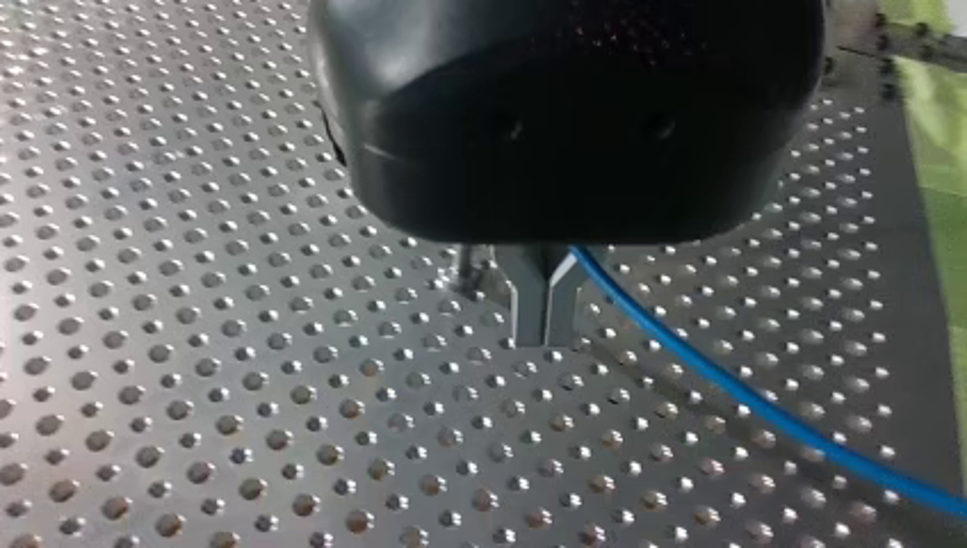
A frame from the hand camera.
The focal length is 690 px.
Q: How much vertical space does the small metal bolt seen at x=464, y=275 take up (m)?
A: 0.019 m.
